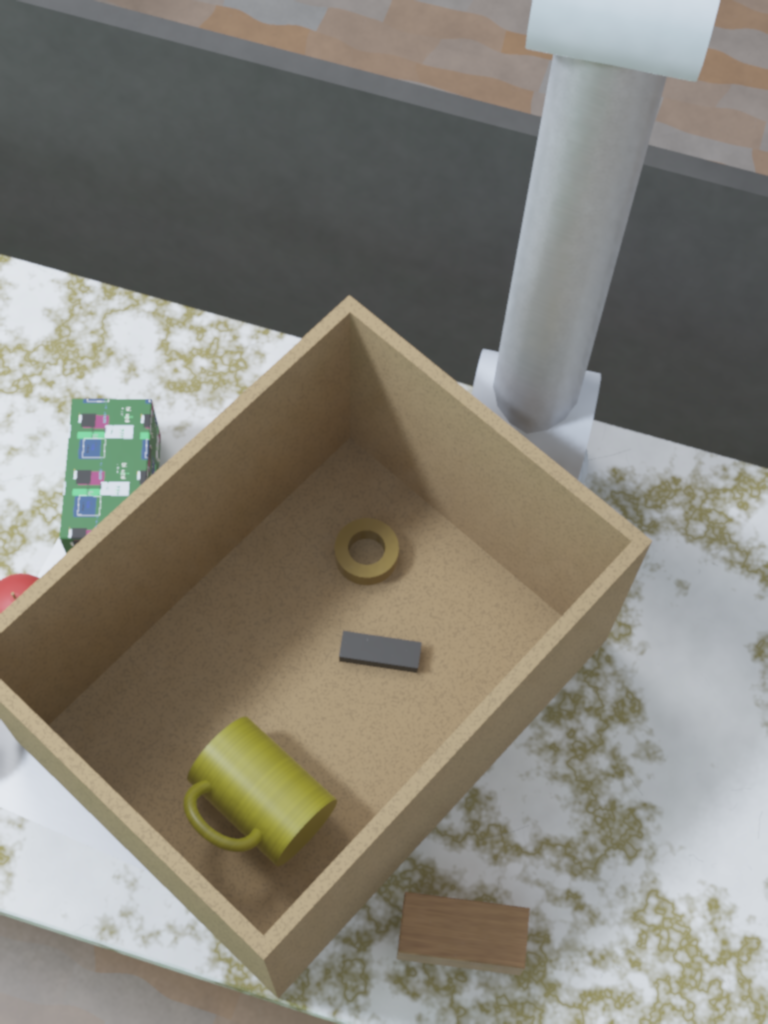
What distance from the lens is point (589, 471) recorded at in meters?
1.392

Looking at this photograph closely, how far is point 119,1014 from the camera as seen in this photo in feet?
6.744

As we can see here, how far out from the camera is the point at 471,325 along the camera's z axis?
5.069 feet

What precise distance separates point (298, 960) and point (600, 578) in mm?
357

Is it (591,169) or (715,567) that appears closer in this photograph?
(591,169)

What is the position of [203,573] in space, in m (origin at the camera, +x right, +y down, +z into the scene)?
(-0.154, 0.053, 1.334)

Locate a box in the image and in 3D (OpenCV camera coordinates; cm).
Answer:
[105,460], at (-23.3, -4.3, 130.7)

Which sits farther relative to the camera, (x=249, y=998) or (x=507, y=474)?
(x=249, y=998)

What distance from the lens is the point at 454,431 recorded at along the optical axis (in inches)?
47.90

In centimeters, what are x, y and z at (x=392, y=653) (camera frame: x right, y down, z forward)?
(0.7, 11.8, 130.2)

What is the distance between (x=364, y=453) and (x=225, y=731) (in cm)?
30.2

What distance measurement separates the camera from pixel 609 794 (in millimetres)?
1275

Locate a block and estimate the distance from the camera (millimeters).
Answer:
(380, 651), 1302 millimeters

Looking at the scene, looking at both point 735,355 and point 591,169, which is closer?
point 591,169

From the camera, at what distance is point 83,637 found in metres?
1.216

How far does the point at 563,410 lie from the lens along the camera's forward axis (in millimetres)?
1225

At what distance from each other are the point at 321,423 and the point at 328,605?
0.510ft

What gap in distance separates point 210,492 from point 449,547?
24.0cm

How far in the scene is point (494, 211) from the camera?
53.66 inches
